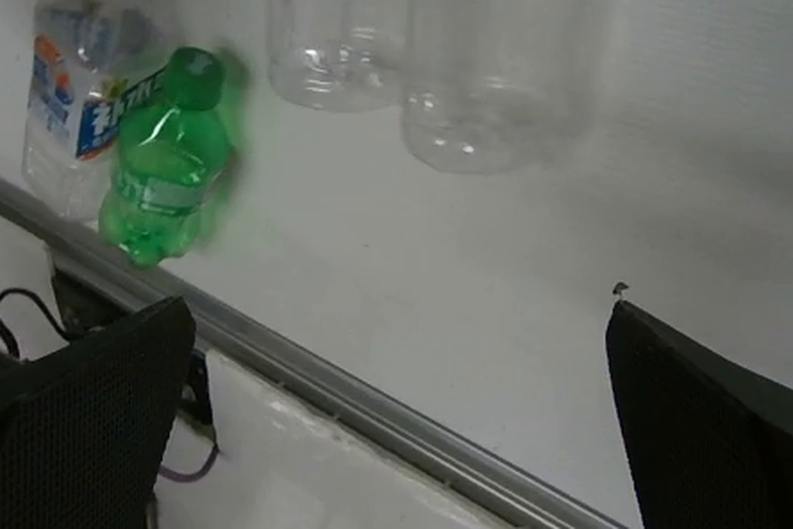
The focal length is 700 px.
How far should the jaws open to grab the green bottle @ x=170, y=142?
(A) 5 inches (B) 10 inches (C) 2 inches (D) 1 inch
C
Estimate the distance that separates the green bottle @ x=170, y=142 and the white-labelled bottle @ x=108, y=31.
(A) 6 inches (B) 3 inches (C) 1 inch
B
